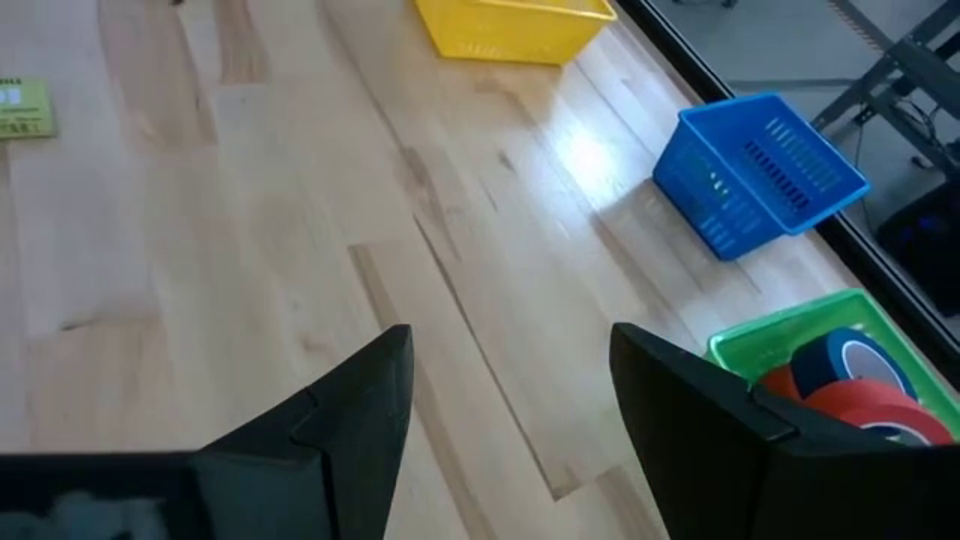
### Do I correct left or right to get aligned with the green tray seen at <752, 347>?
right

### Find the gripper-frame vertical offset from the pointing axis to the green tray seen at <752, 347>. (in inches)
down 3.1 inches

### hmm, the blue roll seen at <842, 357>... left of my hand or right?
right

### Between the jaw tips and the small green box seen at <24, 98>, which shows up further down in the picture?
the jaw tips

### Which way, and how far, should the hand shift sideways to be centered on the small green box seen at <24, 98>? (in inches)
left 8.7 inches

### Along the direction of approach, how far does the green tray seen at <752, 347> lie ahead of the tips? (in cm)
13.8 centimeters

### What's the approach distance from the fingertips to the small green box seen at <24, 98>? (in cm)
14.1 centimeters

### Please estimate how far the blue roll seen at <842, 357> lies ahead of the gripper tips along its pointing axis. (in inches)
5.3 inches

